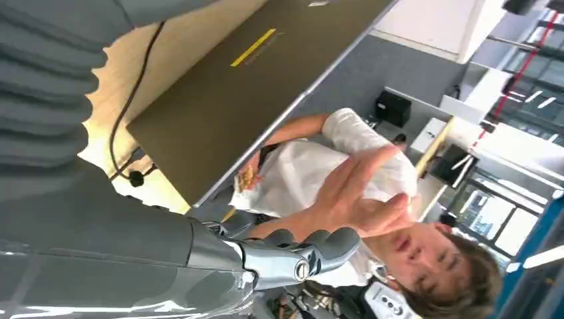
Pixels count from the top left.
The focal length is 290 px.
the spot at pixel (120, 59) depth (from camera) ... 13.8 inches
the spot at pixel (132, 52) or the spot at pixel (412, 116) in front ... The spot at pixel (132, 52)
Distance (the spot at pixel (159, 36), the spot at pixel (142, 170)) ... 7.9 inches
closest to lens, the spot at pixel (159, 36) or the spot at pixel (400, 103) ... The spot at pixel (159, 36)
